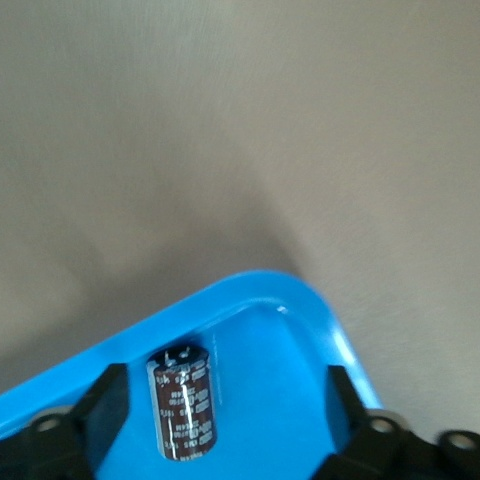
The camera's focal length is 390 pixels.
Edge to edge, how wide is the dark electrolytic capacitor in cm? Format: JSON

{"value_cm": 2.7}

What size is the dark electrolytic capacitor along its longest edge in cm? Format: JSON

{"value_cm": 5.1}

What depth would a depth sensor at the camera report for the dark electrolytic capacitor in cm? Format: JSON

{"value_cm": 17.4}

